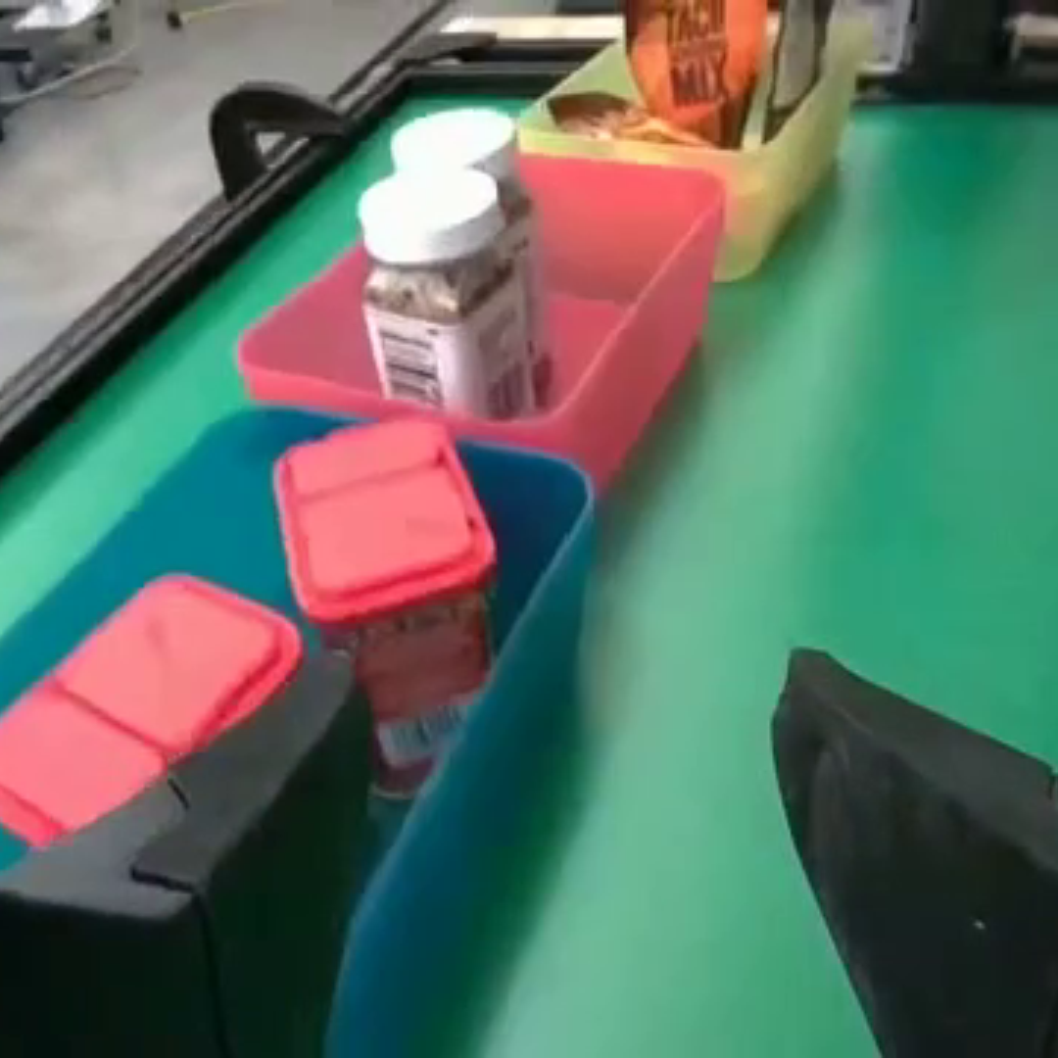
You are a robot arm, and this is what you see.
Suppose scene points in front of the lens get negative z values. Which object's z is the maximum of the two, the orange-brown packet at (680, 45) or the red lid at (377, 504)?
A) the orange-brown packet B) the red lid
B
A vertical partition drawn in the image halfway between the red lid and the orange-brown packet at (680, 45) splits the picture in two. Which part holds the red lid: right or left?
A) right B) left
B
Approaching the orange-brown packet at (680, 45) to sweep it over to the red lid: come at it from the right or left, in camera terms?
A) left B) right
B
Which of the red lid or the orange-brown packet at (680, 45) could a straight wire from the camera reach only using the longer length?
A) the orange-brown packet B) the red lid
A
